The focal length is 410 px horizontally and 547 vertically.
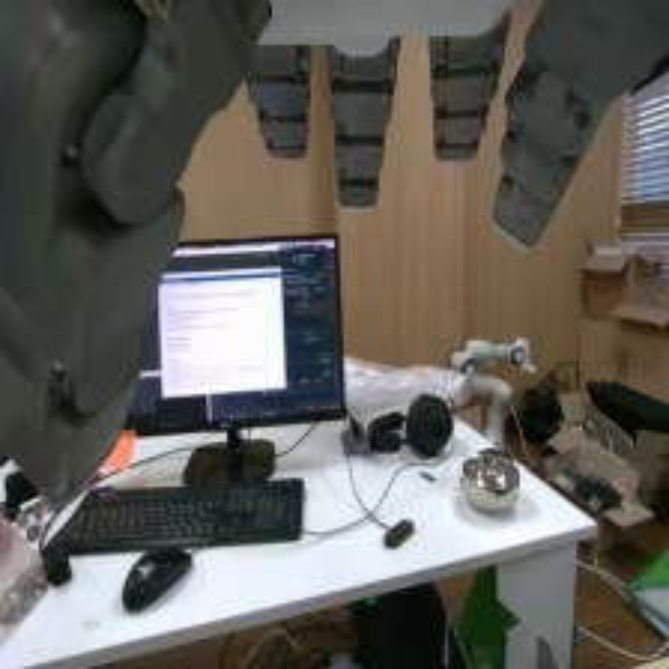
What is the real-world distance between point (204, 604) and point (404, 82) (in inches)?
98.70

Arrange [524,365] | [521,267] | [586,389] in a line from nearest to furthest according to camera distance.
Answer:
[586,389] → [524,365] → [521,267]

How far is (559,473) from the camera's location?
200.6cm

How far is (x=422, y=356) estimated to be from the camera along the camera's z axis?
2728 millimetres

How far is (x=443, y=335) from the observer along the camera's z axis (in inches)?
108.01

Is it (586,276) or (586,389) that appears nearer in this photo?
(586,389)

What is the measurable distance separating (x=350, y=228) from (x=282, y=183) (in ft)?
1.541

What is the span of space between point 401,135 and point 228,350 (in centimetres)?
199.9

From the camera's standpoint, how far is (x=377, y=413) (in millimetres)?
1079

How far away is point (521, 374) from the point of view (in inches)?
121.58

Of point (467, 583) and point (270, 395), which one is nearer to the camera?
point (270, 395)

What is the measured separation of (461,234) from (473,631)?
1928 millimetres

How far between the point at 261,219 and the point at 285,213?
0.149m

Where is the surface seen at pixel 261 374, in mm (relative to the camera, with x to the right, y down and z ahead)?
(-177, 72, 937)

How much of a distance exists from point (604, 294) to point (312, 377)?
2.859m

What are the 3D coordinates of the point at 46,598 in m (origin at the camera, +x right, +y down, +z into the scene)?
(-0.444, 0.304, 0.616)

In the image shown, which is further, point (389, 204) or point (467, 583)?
point (389, 204)

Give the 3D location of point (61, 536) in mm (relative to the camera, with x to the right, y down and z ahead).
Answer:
(-493, 272, 720)

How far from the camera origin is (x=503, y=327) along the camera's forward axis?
3.027 m

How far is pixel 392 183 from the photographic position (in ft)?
8.459

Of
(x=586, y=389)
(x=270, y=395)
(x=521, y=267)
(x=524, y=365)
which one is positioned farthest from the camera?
(x=521, y=267)

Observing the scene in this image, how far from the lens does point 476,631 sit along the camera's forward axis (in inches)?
47.79

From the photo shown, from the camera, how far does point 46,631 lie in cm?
56.6
